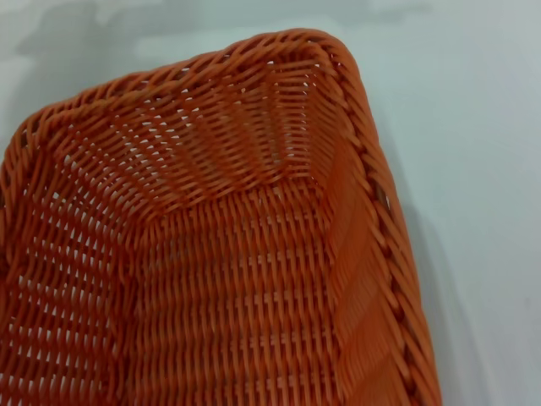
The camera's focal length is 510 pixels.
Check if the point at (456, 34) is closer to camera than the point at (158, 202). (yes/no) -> no
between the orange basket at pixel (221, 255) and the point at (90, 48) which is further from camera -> The point at (90, 48) is further.
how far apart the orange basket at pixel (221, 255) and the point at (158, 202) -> About 6.2 cm.
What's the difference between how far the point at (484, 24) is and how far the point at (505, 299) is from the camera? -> Around 12.1 cm deeper.
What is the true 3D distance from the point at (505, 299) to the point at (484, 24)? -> They're about 25.1 cm apart.
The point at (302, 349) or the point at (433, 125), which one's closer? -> Closer: the point at (302, 349)
